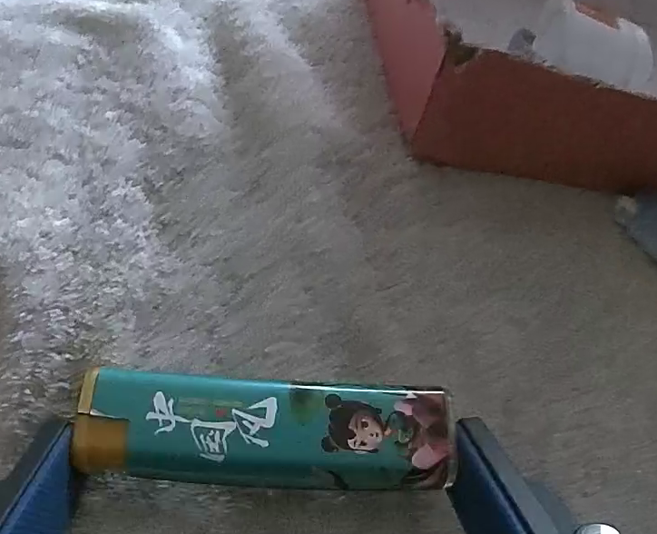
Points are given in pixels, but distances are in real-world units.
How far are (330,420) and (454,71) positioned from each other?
103 millimetres

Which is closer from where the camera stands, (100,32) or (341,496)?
(341,496)

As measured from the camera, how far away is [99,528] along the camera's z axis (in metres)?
0.10

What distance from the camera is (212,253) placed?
0.15m

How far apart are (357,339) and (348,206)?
4.3 centimetres

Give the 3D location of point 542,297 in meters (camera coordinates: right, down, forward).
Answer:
(0.066, 0.009, 0.164)

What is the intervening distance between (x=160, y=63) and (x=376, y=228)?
0.09 meters

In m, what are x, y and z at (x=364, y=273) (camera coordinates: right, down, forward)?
(0.010, 0.002, 0.154)

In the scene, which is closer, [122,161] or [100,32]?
[122,161]

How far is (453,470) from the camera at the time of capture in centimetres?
10.7

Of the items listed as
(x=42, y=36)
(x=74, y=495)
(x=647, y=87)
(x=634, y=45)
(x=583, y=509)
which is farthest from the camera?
(x=647, y=87)

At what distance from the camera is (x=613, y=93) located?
0.503 ft

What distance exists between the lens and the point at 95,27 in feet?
0.56

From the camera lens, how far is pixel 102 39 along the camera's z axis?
16.8 cm

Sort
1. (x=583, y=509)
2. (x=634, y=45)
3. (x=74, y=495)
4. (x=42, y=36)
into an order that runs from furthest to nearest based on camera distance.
(x=634, y=45) > (x=42, y=36) > (x=583, y=509) > (x=74, y=495)

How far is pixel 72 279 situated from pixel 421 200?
106mm

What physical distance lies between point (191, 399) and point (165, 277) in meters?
0.04

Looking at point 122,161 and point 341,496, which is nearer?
point 341,496

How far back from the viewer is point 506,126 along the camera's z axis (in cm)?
16.9

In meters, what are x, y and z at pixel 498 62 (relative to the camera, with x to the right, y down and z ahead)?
(0.050, -0.058, 0.147)

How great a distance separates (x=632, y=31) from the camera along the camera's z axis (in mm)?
197

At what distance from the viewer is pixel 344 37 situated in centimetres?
21.3

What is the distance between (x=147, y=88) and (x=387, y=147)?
81 millimetres
